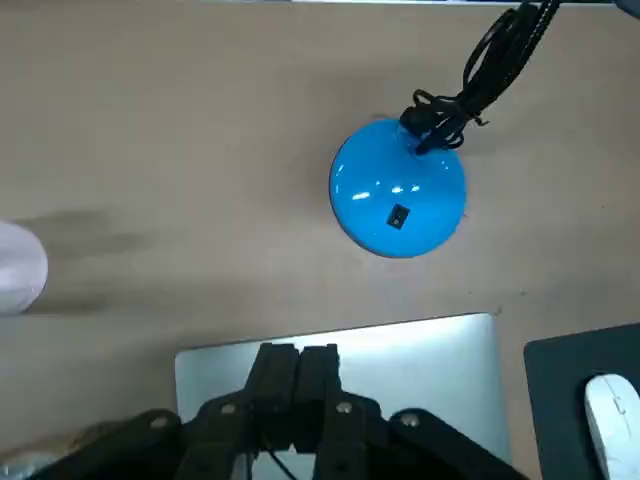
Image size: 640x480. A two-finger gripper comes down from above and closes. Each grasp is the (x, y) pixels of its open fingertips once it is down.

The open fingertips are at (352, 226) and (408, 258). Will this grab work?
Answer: No

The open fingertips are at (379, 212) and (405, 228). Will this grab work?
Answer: Yes

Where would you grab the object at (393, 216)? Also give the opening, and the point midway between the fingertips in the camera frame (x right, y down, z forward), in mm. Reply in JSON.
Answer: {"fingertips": [[375, 210], [409, 226]], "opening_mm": 36, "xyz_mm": [66, -24, 368]}

